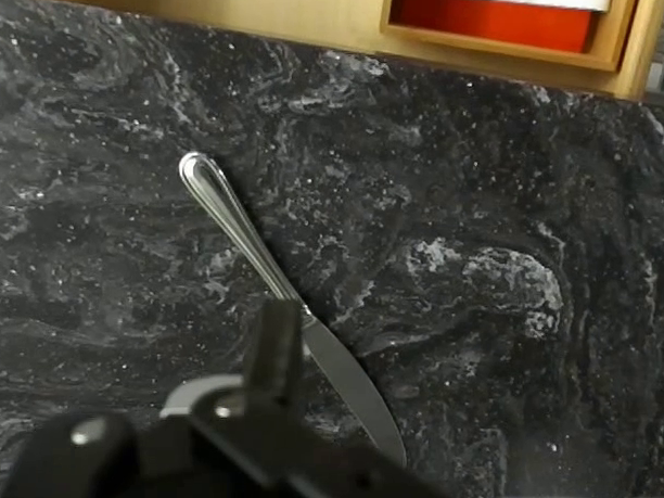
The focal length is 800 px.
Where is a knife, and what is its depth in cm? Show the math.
Position in the image: (247, 237)
Endpoints: (185, 154), (405, 461)
Size in the image = √((405 − 185)² + (461 − 154)²) = 378 px
Actual size ≈ 22.5 cm
Distance from the camera = focal length × actual size ÷ size in the image = 800 × 22.5 ÷ 378 = 47.6 cm
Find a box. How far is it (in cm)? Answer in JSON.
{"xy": [495, 41], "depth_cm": 51.0}
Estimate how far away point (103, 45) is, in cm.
41.3
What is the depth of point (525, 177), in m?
0.43
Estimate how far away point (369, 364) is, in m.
0.47
